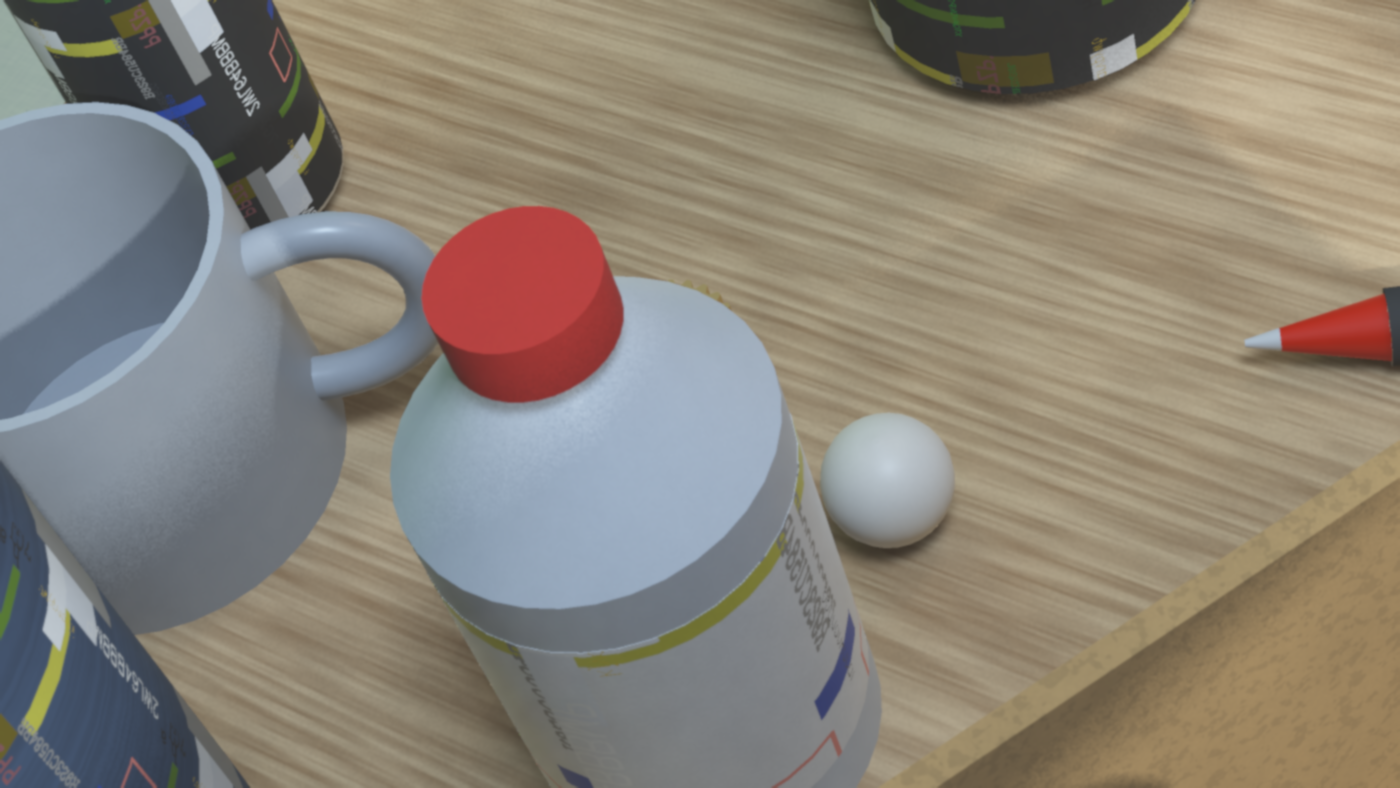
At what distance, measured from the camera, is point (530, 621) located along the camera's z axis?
1.410 ft

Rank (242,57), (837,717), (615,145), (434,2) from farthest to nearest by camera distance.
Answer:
(434,2) > (615,145) > (242,57) > (837,717)

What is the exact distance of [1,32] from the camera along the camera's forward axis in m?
1.77

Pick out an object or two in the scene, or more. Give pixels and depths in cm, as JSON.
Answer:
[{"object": "mug", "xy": [207, 393], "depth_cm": 52.9}, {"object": "ball", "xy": [887, 480], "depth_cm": 51.6}]

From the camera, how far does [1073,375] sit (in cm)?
55.2

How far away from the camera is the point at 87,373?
0.61 m

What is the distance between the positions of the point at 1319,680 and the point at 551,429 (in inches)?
5.02

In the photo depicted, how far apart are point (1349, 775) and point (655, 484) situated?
0.13 meters

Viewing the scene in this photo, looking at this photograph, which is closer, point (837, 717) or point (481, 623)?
point (481, 623)

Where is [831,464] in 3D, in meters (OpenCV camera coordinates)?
(0.026, 0.014, 0.523)

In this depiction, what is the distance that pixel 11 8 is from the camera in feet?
1.86

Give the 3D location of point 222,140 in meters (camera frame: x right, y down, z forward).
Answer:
(-0.109, -0.058, 0.593)

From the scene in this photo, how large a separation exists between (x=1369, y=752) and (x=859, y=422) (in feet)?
0.43

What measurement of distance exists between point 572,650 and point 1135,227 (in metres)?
0.20

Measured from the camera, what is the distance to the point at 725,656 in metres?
0.45

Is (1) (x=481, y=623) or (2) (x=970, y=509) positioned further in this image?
(2) (x=970, y=509)

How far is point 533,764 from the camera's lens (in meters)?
0.53

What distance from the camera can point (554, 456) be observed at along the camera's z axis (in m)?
0.42
